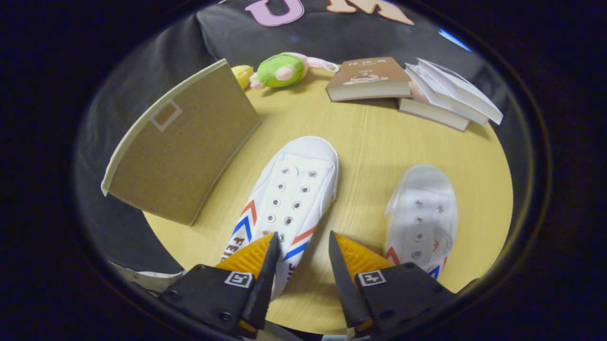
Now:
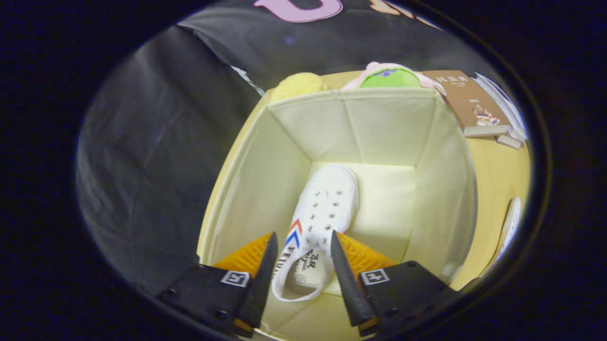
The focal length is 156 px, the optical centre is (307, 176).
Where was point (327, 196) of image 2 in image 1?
moved
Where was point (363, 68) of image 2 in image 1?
hidden
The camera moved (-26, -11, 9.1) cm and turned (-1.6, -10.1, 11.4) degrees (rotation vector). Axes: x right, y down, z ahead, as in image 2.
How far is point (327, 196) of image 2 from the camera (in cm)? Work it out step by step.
Same point in image 1: it moved, so can't triangulate
Depth by eye ≈ 21.7 cm
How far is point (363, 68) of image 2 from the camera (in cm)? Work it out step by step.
Same point in image 1: hidden, so can't triangulate
Depth by eye ≈ 46.5 cm
